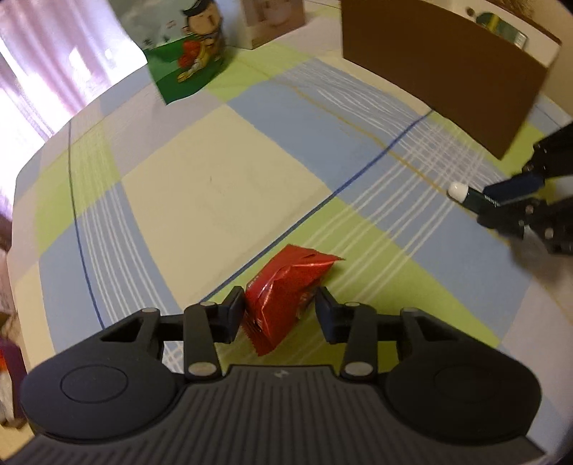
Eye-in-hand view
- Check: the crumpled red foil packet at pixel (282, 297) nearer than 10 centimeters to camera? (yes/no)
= No.
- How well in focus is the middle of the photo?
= Fairly sharp
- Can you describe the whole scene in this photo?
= A small, shiny, crumpled red object lies on a striped cloth in pale yellow, blue and white, right by the tips of a black gripper. A brown box-like container sits at the upper right, with green and brown items along the top edge. Another black mechanical hand or gripper reaches in from the right, holding something dark with a pale tip.
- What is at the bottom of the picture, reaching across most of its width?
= It is a black two-fingered robot gripper.
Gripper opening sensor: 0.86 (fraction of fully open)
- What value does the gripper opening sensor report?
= The gripper opening sensor reports 0.86 of fully open.
